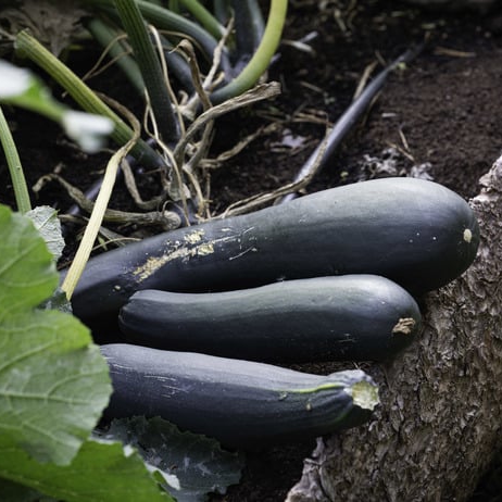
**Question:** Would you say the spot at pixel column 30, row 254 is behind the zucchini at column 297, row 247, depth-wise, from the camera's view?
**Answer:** Nope.

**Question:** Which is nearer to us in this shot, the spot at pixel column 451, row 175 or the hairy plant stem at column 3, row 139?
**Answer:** hairy plant stem at column 3, row 139

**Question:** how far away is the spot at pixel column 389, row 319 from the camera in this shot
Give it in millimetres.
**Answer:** 937

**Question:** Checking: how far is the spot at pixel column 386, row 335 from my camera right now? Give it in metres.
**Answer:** 0.940

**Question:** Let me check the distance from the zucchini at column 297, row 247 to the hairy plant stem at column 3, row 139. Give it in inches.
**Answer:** 10.3

